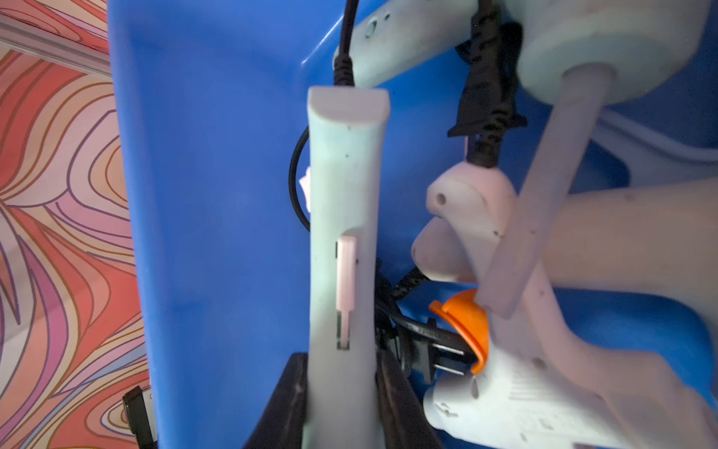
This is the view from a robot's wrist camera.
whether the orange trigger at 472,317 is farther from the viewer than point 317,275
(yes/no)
yes
